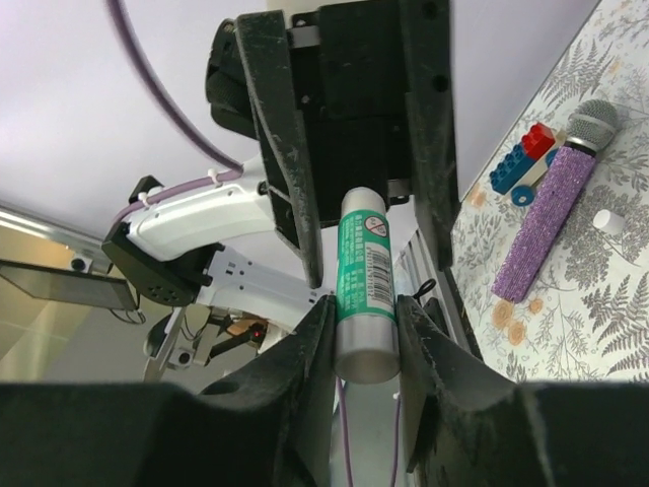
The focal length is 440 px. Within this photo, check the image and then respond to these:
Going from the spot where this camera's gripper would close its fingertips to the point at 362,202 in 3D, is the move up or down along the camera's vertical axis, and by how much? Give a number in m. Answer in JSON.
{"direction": "up", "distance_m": 0.036}

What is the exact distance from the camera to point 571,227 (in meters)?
0.46

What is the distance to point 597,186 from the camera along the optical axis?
44.3 cm

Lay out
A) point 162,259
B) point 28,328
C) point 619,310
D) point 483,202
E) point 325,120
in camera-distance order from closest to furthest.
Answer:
point 325,120
point 619,310
point 162,259
point 483,202
point 28,328

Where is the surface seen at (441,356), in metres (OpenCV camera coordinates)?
(0.024, 0.023, 0.086)

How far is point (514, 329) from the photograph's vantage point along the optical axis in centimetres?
48.9

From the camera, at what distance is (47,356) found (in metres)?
3.56

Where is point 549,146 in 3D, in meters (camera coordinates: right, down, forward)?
(0.272, -0.118, 0.505)

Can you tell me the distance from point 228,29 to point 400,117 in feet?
0.44

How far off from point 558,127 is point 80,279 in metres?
0.80

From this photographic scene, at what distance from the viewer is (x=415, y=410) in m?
0.09

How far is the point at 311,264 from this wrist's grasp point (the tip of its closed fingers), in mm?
27

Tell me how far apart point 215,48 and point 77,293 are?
0.78 metres

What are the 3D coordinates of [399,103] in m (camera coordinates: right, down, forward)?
(0.036, -0.067, 0.210)

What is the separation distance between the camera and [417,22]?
18.5 centimetres

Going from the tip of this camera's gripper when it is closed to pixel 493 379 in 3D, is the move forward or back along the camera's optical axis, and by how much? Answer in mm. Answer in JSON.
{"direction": "back", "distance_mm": 76}

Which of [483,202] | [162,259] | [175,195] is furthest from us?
[483,202]

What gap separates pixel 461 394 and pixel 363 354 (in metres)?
0.05

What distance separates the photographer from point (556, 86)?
586 millimetres

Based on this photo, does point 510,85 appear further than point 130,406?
Yes

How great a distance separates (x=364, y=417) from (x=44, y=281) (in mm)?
628

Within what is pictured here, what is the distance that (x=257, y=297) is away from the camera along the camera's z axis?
533mm

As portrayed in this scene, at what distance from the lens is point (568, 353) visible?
401mm

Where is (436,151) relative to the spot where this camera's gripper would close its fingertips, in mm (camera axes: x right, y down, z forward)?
(29, -56, 21)

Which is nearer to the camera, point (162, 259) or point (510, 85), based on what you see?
point (162, 259)

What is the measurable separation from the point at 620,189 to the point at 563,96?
20.7 centimetres

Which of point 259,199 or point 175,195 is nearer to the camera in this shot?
point 259,199
